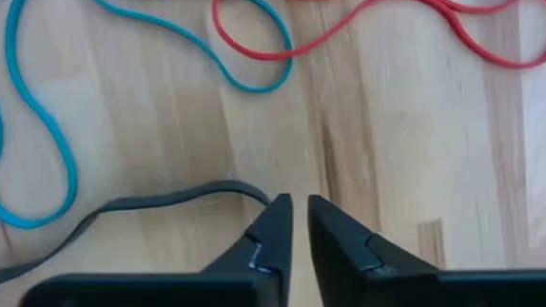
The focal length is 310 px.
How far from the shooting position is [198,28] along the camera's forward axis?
118 millimetres

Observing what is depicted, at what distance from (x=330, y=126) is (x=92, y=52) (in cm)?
9.6

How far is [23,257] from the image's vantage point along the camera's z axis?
12.4 cm

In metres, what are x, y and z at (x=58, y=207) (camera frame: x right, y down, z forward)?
(-0.085, 0.022, 0.122)

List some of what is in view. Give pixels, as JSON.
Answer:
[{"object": "grey band", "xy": [156, 202]}]

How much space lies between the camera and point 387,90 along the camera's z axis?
0.13m

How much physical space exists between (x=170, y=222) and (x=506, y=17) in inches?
6.45

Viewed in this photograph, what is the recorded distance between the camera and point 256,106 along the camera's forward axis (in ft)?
0.41

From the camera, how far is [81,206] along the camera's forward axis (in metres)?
0.12

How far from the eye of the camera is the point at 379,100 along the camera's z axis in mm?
128

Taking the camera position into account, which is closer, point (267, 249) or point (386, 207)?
point (267, 249)

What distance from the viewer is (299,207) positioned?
131 millimetres

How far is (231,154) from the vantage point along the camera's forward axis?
126mm

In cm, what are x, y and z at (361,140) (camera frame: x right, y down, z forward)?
(3.7, -0.6, 13.0)

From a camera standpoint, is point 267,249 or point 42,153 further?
point 42,153

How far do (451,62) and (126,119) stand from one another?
0.440ft

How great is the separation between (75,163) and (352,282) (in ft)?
0.37
